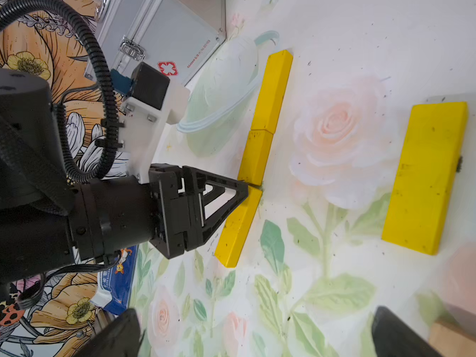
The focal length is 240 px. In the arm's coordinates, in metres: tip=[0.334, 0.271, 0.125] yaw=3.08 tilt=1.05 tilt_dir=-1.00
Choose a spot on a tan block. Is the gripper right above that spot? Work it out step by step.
Tan block: pixel (465, 352)
Spot straight below the gripper: (374, 292)
Gap right in the picture ≈ 0.047 m
Gap up in the picture ≈ -0.022 m
Picture right, in the arm's axes = (cos(yaw), sin(yaw)) = (cos(3.08), sin(3.08)) = (-0.998, 0.062)
Picture up, in the arm's axes = (-sin(yaw), cos(yaw)) = (-0.062, -0.998)
Move = gap right · picture right + gap up · picture up = 0.047 · (-0.998, 0.062) + (-0.022) · (-0.062, -0.998) = (-0.046, 0.025) m
Goal = tip + move = (0.334, 0.271) + (-0.046, 0.025) = (0.288, 0.296) m
Length of the move = √((-0.046)² + 0.025²) = 0.052 m
Lined up (within 0.02 m)? 0.052 ≥ 0.02, so no
